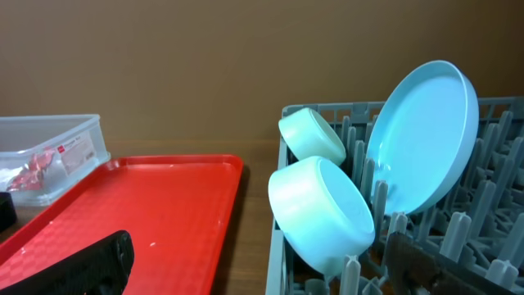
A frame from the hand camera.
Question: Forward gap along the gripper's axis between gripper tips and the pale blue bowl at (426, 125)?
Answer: 0.228 meters

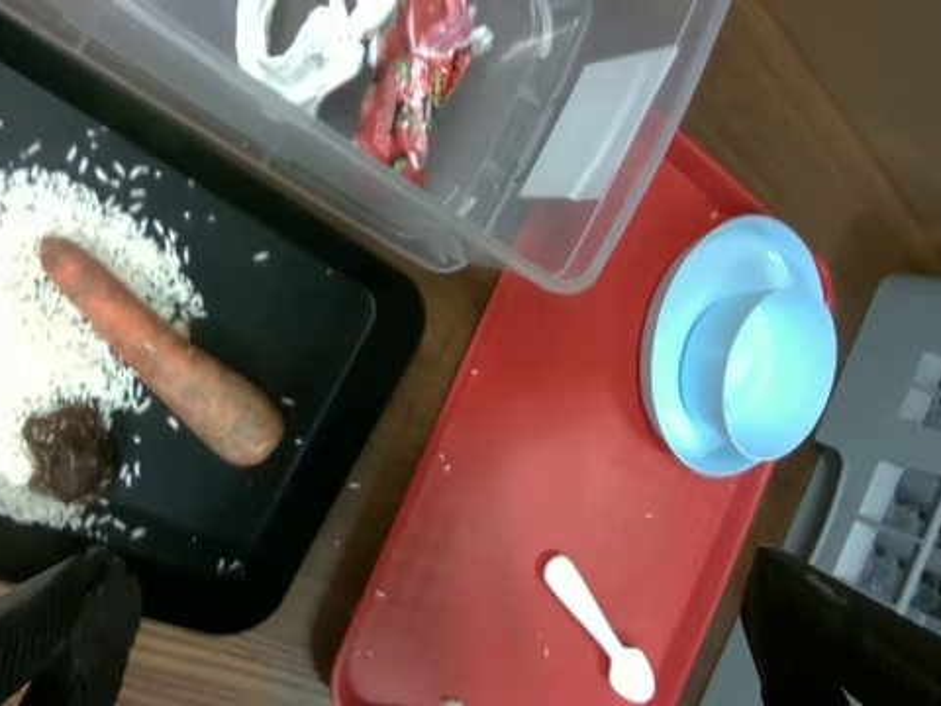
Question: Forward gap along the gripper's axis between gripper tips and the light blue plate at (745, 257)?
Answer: 0.366 meters

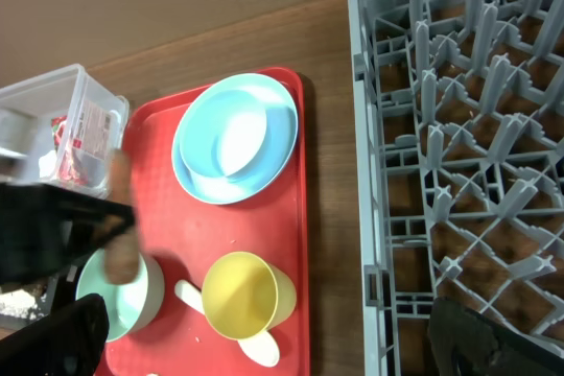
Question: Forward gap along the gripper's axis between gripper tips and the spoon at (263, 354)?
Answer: 0.174 meters

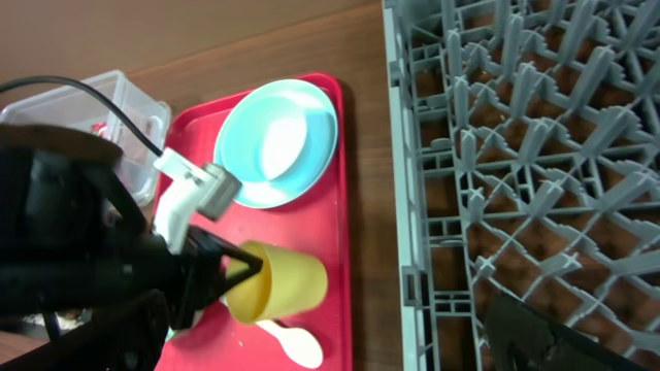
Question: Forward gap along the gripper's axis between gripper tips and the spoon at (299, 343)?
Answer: 0.181 meters

